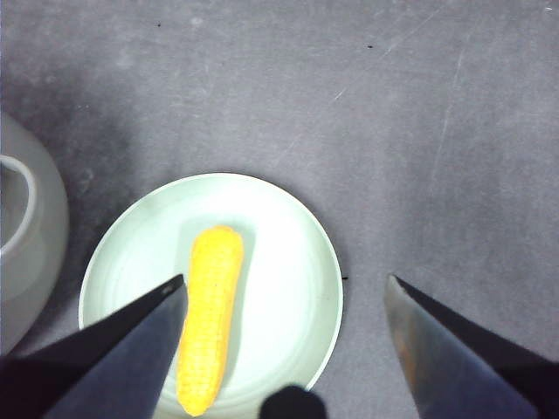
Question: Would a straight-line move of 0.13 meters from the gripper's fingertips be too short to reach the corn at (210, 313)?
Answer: yes

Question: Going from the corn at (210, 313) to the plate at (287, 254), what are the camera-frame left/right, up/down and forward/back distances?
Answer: 0.056 meters to the right, then 0.037 meters up, then 0.050 meters forward

